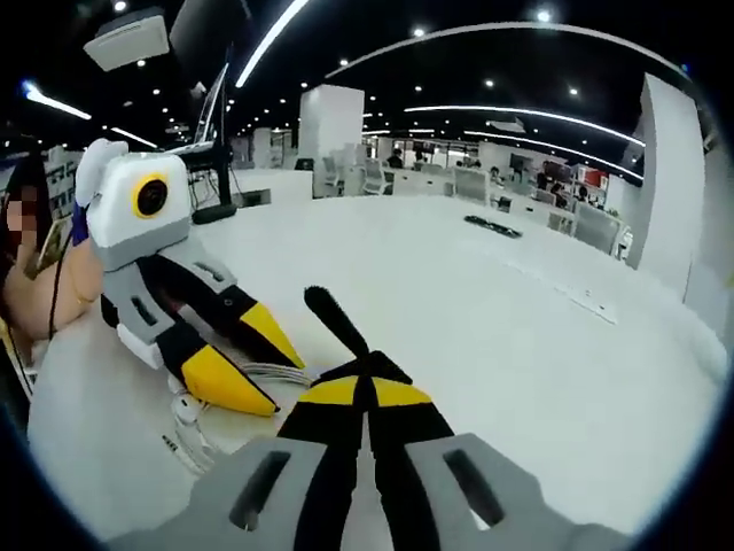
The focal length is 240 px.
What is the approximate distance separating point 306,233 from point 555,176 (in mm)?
5203

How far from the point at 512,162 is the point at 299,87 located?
5.001 m

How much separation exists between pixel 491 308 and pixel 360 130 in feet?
17.424

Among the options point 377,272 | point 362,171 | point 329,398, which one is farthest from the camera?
point 362,171

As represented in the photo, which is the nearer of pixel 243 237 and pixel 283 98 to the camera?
pixel 243 237

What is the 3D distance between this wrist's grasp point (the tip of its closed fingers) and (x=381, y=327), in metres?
0.055

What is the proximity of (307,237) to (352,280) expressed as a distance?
0.154m

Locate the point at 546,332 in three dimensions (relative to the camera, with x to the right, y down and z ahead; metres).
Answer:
(0.170, 0.054, 0.176)

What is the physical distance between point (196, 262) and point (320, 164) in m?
4.735

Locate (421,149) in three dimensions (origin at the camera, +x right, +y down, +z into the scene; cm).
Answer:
(124.5, -273.7, 473.6)

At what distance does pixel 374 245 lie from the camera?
0.345m

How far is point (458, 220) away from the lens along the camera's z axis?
21.42 inches

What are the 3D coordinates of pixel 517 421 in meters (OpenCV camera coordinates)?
(0.090, 0.086, 0.101)

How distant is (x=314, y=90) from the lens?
3.875 metres

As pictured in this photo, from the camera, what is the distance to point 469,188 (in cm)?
212.5

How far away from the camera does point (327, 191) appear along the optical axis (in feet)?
14.289

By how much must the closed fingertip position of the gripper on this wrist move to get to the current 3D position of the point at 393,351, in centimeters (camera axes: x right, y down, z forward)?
(0.9, -0.3, 3.1)

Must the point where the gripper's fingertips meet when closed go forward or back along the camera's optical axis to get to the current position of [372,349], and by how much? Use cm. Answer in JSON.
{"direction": "forward", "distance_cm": 3.1}

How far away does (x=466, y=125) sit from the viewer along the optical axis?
4657 mm

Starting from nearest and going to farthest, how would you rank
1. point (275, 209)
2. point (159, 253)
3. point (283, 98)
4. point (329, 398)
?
point (329, 398)
point (159, 253)
point (275, 209)
point (283, 98)

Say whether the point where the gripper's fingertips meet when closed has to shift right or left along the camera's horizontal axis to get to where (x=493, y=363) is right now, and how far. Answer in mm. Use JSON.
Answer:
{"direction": "right", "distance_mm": 80}

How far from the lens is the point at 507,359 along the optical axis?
0.149 metres

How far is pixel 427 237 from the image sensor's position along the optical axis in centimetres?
40.1

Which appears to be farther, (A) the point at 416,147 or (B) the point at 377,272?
(A) the point at 416,147

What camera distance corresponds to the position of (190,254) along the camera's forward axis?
0.443 ft

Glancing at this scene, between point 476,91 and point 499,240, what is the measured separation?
195.94 inches

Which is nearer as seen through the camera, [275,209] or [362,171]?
[275,209]
